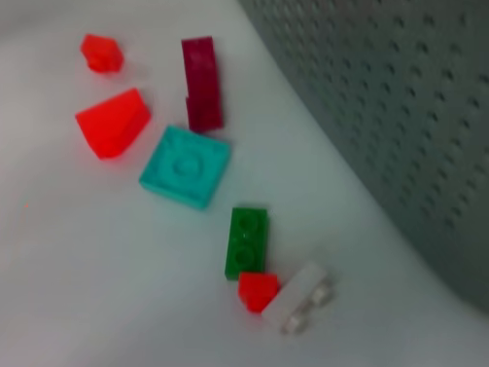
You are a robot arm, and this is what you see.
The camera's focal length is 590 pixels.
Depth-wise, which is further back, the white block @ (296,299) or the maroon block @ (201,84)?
Looks like the maroon block.
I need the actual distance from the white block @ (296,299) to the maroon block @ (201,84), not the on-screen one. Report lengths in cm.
About 11.7 centimeters.
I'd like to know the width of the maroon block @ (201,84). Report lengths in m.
Somewhere near 0.016 meters.
